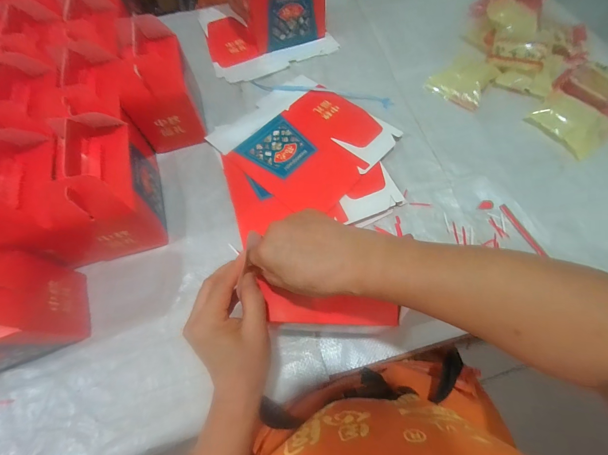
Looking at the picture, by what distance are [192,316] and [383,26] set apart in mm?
748

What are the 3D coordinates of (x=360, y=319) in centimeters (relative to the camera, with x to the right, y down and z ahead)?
(6.3, 10.2, 33.1)

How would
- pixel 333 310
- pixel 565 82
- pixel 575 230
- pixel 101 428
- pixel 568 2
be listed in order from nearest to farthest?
pixel 333 310 < pixel 101 428 < pixel 575 230 < pixel 565 82 < pixel 568 2

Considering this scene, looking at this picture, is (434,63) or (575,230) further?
(434,63)

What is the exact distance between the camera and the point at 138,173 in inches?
17.58

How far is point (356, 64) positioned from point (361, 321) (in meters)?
0.57

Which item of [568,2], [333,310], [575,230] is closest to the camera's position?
[333,310]

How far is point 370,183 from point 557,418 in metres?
0.43

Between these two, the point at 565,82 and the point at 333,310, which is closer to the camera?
the point at 333,310

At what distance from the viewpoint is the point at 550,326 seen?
19.5 centimetres

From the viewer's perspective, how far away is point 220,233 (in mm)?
504

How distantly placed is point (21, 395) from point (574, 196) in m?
0.91

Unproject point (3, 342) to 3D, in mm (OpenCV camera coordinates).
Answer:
(-387, 148, 384)

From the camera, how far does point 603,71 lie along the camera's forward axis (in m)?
0.56

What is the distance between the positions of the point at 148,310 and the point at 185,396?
0.14 meters

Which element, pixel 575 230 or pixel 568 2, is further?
pixel 568 2

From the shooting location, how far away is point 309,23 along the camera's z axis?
0.65m

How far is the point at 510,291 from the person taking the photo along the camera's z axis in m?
0.21

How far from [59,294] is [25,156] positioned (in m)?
0.21

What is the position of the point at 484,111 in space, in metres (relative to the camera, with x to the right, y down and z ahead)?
(0.350, -0.226, 0.579)

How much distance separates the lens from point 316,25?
65.4 centimetres

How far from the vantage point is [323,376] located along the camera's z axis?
0.41 metres

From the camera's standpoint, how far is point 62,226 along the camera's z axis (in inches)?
16.71
